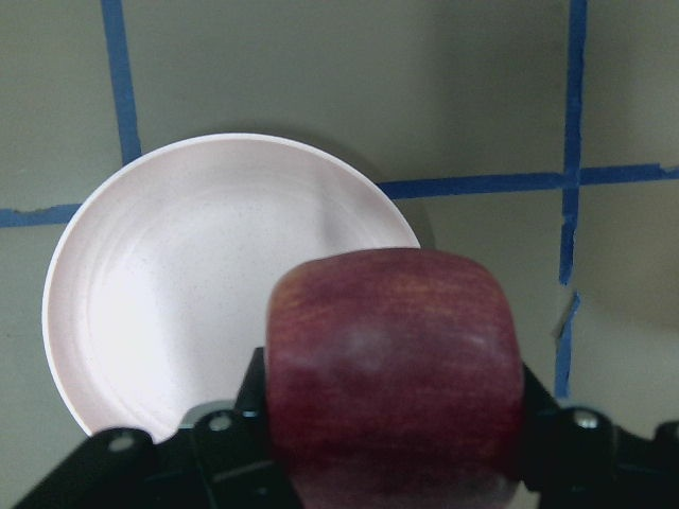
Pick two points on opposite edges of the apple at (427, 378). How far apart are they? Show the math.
Physical size ≈ 6.4 cm
Opposite edges: (266, 378), (522, 378)
Size in pixels = 522 - 266 = 256 px
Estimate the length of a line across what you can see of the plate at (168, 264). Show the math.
Physical size ≈ 17.8 cm
Opposite edges: (55, 382), (333, 156)
Size in pixels = √((333 - 55)² + (382 - 156)²) = 358 px
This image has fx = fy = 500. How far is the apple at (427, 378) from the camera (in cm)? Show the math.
Depth = focal length × physical size / size in pixels = 500 × 6.4 / 256 = 12.5 cm
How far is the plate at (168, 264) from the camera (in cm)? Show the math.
Depth = focal length × physical size / size in pixels = 500 × 17.8 / 358 = 24.9 cm
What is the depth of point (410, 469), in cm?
12.0
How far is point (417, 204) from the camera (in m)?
0.28
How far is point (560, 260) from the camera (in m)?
0.29
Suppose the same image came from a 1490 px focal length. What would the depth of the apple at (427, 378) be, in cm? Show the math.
Depth = focal length × physical size / size in pixels = 1490 × 6.4 / 256 = 37.2 cm
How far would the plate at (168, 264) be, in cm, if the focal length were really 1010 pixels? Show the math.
Depth = focal length × physical size / size in pixels = 1010 × 17.8 / 358 = 50.2 cm
